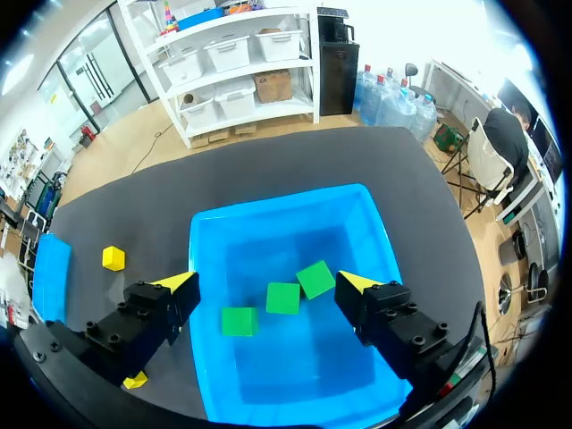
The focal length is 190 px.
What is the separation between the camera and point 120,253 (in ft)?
0.74

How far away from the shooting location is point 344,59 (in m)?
0.99

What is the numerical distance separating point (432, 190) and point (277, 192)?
25.4 centimetres

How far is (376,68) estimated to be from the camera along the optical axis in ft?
3.77

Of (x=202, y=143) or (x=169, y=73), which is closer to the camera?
(x=169, y=73)

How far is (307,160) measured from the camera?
0.28 meters

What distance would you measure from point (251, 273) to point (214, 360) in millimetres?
106

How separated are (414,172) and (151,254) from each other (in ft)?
1.43

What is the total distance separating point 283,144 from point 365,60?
5.160 feet

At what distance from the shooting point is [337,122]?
1.38 meters

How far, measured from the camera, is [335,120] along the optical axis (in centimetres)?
140.1

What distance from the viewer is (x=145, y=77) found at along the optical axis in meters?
2.02

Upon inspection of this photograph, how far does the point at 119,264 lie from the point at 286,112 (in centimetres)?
141.6

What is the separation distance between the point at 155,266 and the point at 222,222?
5.89 inches

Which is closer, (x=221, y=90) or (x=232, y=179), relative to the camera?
(x=232, y=179)

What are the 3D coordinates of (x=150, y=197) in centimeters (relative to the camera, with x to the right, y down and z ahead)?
(-22.5, -2.1, 28.9)

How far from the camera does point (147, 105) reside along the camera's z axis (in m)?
2.36

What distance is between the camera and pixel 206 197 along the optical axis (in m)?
0.27

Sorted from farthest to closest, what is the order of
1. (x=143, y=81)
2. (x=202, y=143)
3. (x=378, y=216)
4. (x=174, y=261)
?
1. (x=143, y=81)
2. (x=202, y=143)
3. (x=174, y=261)
4. (x=378, y=216)

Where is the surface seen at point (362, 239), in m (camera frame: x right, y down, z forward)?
(0.085, 0.030, 0.169)

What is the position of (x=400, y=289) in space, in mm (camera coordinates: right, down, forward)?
(59, 38, 68)

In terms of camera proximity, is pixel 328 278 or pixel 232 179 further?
pixel 232 179

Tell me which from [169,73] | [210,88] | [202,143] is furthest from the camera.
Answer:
[202,143]
